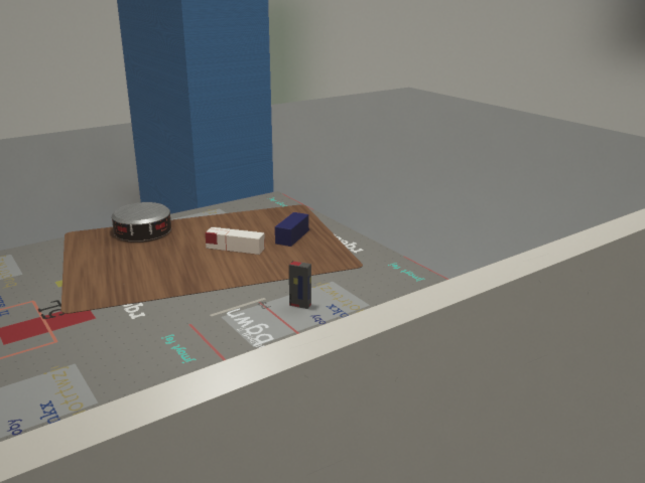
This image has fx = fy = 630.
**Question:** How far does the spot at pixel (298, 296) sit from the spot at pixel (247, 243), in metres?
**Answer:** Approximately 0.171 m

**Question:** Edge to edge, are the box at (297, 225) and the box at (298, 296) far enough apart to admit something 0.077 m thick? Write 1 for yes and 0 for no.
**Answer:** 1

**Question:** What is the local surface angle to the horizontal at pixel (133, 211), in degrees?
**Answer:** Approximately 0 deg

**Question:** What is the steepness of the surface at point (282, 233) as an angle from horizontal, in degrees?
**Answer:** Approximately 89 deg

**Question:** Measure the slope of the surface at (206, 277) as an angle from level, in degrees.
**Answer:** Approximately 0 deg

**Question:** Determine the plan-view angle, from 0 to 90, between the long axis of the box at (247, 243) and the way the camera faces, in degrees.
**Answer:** Approximately 75 deg

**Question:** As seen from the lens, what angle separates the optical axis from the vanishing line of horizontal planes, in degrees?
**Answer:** Approximately 24 deg

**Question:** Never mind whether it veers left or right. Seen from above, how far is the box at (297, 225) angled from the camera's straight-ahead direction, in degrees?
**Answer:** Approximately 22 deg

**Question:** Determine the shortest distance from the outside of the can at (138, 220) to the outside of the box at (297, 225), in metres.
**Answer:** Approximately 0.165 m

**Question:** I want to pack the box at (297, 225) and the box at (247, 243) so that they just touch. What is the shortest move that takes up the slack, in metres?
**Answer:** Approximately 0.021 m

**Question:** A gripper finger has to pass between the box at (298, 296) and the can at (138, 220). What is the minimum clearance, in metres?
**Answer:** Approximately 0.276 m

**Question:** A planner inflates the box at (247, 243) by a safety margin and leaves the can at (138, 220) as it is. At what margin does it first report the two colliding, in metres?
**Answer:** Approximately 0.075 m

